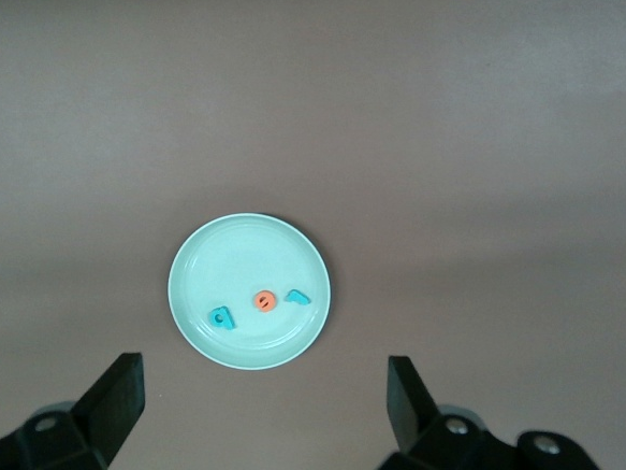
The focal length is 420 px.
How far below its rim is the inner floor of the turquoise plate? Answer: approximately 2 centimetres
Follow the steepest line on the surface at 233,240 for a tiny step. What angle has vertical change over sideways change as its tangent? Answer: approximately 7 degrees
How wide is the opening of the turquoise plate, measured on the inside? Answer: approximately 19 centimetres
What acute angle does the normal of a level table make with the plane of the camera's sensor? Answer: approximately 78 degrees
